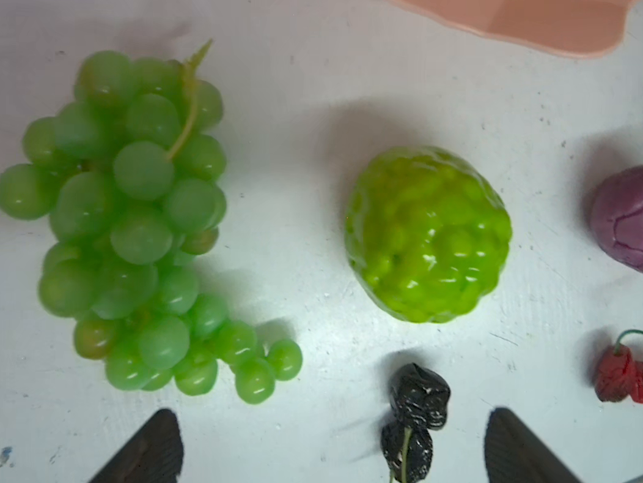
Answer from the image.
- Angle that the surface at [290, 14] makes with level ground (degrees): 0
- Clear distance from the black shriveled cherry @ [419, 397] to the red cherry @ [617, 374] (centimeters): 10
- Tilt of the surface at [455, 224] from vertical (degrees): 74
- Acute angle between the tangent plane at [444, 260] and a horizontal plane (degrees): 13
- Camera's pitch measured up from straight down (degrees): 16
